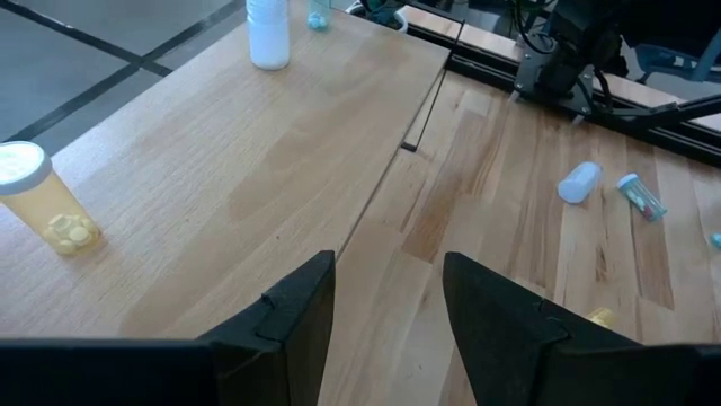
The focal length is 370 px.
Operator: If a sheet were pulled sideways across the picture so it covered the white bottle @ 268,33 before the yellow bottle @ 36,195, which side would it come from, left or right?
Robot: Right.
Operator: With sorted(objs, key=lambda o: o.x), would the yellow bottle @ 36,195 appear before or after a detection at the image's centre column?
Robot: Before.
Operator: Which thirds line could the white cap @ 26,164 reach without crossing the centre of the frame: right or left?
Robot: Left.
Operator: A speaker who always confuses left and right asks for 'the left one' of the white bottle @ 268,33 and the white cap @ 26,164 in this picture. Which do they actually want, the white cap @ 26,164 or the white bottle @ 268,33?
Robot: The white bottle.
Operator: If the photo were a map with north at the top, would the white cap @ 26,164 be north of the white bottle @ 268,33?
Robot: No.
